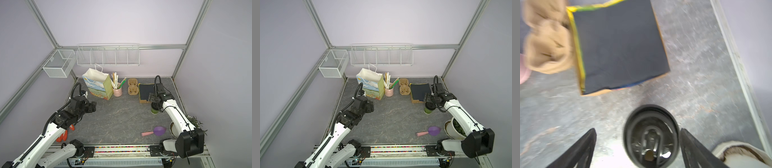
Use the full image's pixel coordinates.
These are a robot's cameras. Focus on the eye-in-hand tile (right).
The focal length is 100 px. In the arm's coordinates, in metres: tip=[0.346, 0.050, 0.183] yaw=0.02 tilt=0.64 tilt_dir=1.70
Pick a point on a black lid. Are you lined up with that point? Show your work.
Black lid: pixel (651, 136)
Where the gripper would land, going straight down: (639, 122)
Offset right in the image ≈ 0.018 m
Offset up in the image ≈ -0.018 m
Image right, in the arm's axes = (cos(yaw), sin(yaw)) = (cos(0.02), sin(0.02)) = (1.000, 0.020)
Image up, in the arm's axes = (-sin(yaw), cos(yaw)) = (-0.020, 1.000)
Move = offset right * image right + offset up * image up = 0.018 * (1.000, 0.020) + (-0.018) * (-0.020, 1.000) = (0.018, -0.018) m
Target = tip + move = (0.346, 0.050) + (0.018, -0.018) = (0.364, 0.032) m
Distance to move = sqrt(0.018^2 + (-0.018)^2) = 0.025 m
Lined up (within 0.02 m)? 0.025 >= 0.02, so no
